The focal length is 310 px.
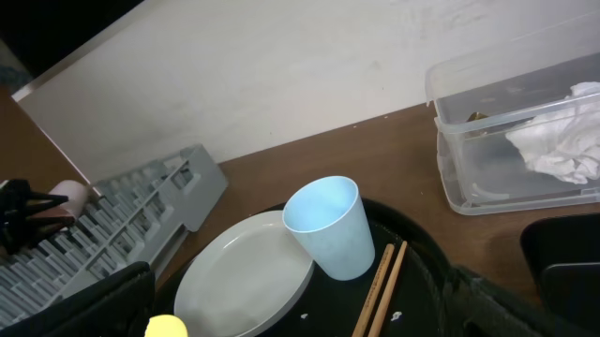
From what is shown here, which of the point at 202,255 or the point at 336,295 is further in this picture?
the point at 202,255

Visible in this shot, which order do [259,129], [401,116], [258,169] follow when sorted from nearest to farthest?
[401,116], [258,169], [259,129]

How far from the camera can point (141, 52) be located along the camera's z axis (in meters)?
0.67

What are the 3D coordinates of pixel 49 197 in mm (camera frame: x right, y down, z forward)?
(-462, 55, 561)

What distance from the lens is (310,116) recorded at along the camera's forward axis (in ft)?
2.13

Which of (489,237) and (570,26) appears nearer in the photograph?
(489,237)

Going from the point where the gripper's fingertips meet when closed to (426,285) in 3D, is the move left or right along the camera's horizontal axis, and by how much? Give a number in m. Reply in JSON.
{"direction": "right", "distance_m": 0.111}

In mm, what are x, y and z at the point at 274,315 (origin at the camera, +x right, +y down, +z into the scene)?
(-22, 144, 293)

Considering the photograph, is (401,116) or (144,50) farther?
(144,50)

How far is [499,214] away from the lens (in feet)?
0.97

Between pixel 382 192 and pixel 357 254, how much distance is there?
0.467ft

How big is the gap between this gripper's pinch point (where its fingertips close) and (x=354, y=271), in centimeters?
21.8

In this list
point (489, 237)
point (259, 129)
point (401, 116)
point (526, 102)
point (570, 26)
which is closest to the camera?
point (489, 237)

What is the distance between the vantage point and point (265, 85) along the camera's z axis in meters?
0.63

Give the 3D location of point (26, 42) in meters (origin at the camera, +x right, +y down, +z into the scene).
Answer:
(-0.690, -0.319, 0.770)

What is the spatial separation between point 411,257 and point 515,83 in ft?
0.88

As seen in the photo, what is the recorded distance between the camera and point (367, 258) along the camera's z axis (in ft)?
0.97

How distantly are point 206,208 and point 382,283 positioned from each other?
0.37 m

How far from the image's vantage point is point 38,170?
34.72 inches

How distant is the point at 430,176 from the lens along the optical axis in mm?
388

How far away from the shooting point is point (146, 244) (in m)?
0.43

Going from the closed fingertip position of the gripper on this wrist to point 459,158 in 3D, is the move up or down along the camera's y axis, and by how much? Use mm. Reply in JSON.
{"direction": "up", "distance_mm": 43}

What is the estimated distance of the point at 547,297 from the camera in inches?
8.53

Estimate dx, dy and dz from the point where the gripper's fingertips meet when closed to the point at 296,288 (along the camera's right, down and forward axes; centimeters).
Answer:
(0.0, 9.5, 22.9)

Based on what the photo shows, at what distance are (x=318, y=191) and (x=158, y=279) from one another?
12.07 inches

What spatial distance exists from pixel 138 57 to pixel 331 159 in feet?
1.63

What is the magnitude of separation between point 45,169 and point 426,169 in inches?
41.11
